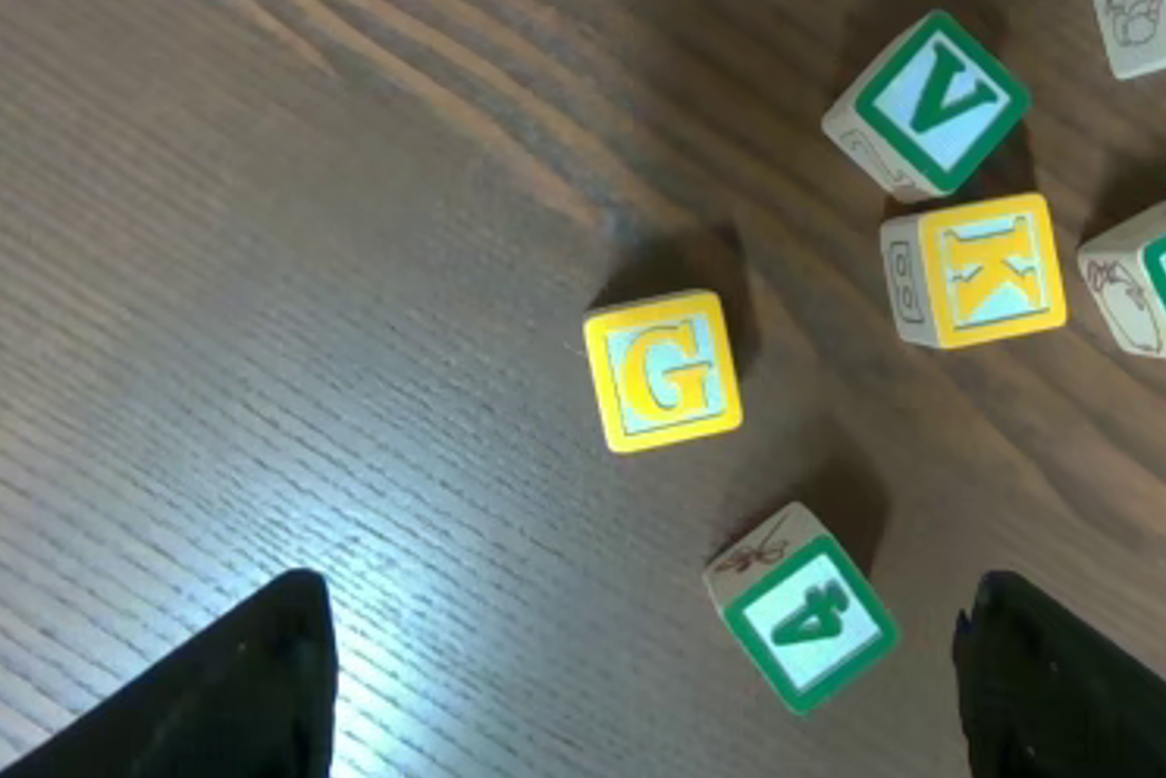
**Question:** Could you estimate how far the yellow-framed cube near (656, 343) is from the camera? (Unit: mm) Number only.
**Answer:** 219

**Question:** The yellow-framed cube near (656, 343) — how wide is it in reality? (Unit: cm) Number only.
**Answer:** 3

